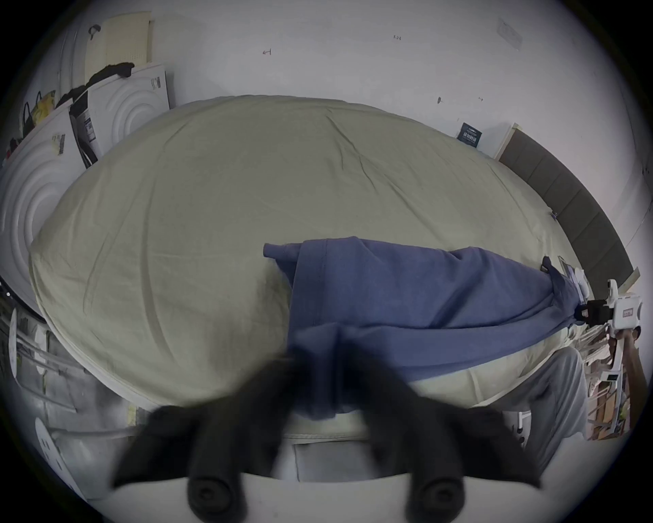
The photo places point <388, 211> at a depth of 218 mm.
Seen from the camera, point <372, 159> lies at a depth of 278 mm.
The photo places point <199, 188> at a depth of 209 mm.
